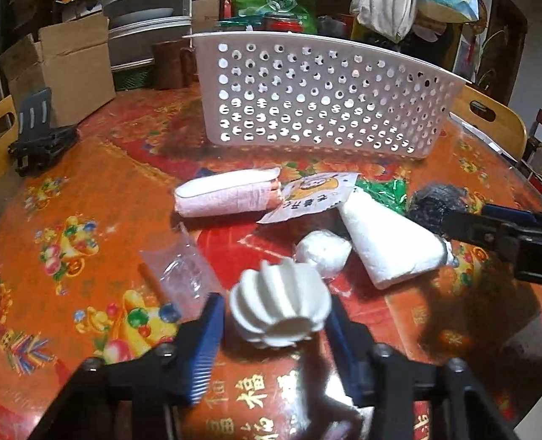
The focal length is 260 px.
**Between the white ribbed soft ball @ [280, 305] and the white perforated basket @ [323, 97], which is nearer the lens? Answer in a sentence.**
It looks like the white ribbed soft ball is nearer.

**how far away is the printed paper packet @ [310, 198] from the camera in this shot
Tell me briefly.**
Roughly 168 millimeters from the viewpoint.

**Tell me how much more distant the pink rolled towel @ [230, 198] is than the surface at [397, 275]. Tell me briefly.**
Roughly 43 millimeters farther from the camera.

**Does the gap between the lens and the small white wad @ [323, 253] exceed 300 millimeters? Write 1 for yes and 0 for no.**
0

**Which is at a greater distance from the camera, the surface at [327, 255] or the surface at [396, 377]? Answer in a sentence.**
The surface at [327, 255] lies farther out.

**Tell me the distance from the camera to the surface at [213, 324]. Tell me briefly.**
Roughly 99 millimeters from the viewpoint.

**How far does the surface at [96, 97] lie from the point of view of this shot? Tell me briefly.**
Roughly 388 millimeters.

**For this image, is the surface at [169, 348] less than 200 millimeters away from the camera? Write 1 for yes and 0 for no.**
1

